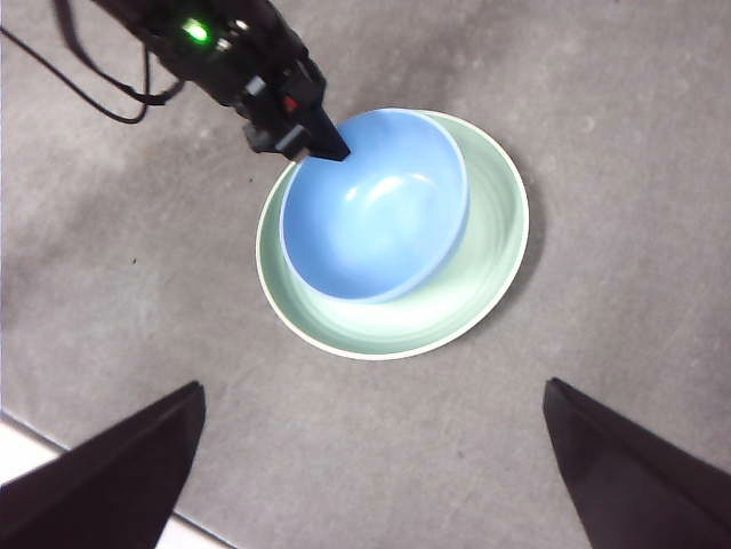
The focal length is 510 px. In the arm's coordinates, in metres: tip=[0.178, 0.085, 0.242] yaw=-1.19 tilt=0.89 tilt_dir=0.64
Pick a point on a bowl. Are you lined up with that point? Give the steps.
Bowl: pixel (374, 220)
Where the gripper would land if lowered straight down: (481, 484)
Gap right in the image ~ -0.063 m
Gap up in the image ~ 0.186 m
Image right, in the arm's axes = (cos(yaw), sin(yaw)) = (cos(-1.19), sin(-1.19)) = (0.372, -0.928)
Image up, in the arm's axes = (-sin(yaw), cos(yaw)) = (0.928, 0.372)
Move = gap right * image right + gap up * image up = -0.063 * (0.372, -0.928) + 0.186 * (0.928, 0.372) = (0.149, 0.128) m
New position = tip + move = (0.178, 0.085) + (0.149, 0.128) = (0.327, 0.213) m
Distance to move = sqrt(0.149**2 + 0.128**2) = 0.196 m
Lined up (within 0.02 m)? 0.196 >= 0.02, so no
